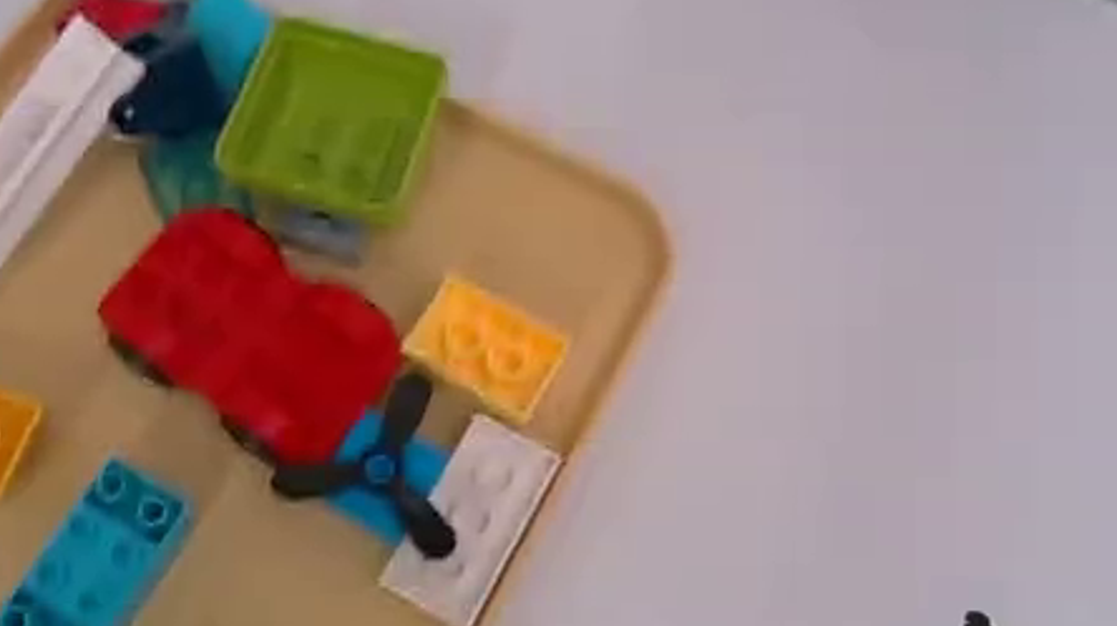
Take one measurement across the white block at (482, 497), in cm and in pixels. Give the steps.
Physical size: about 6.5 cm
Endpoints: (422, 609), (518, 432)
Size in the image = sqrt((518 - 422)^2 + (609 - 432)^2) = 201 px
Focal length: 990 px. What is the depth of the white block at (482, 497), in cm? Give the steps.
Depth = focal length * physical size / size in the image = 990 * 6.5 / 201 = 32.0 cm
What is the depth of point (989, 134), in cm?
38.7
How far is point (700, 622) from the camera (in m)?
0.322
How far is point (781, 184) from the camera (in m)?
0.377
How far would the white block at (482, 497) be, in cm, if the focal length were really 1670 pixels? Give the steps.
Depth = focal length * physical size / size in the image = 1670 * 6.5 / 201 = 54.0 cm
